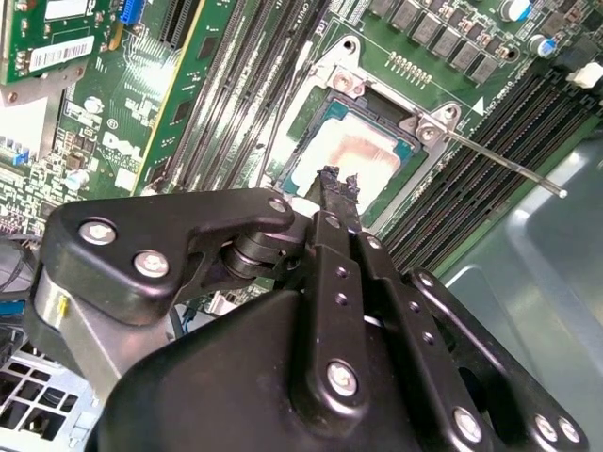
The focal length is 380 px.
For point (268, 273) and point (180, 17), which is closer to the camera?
point (268, 273)

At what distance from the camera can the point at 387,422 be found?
2.64 inches

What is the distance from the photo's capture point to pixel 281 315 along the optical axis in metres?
0.08

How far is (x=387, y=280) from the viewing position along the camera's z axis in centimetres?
10.2

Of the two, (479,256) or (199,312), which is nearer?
(479,256)

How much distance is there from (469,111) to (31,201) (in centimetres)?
24.0

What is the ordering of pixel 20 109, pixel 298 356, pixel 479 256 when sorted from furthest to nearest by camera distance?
pixel 479 256 → pixel 20 109 → pixel 298 356

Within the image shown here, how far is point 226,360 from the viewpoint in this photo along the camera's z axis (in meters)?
0.06

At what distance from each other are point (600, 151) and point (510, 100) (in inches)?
1.99

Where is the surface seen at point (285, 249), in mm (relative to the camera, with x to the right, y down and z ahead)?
(-4, 7, 111)

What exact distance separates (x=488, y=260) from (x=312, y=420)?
0.17 metres

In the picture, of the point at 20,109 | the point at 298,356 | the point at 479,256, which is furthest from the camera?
the point at 479,256

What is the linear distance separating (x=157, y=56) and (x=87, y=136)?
2.31 inches

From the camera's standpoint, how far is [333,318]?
0.07 m

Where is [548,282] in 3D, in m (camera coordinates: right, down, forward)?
(0.110, 0.026, 0.163)

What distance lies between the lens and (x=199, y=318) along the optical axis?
0.26 meters

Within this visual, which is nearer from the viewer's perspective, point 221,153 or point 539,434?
point 539,434

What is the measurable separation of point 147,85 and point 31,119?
0.184ft

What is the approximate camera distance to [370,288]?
0.11m

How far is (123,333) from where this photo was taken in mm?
67

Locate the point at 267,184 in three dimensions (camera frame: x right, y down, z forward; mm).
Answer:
(-17, -21, 196)

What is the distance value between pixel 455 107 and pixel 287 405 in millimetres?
155

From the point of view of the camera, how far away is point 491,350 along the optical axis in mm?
99
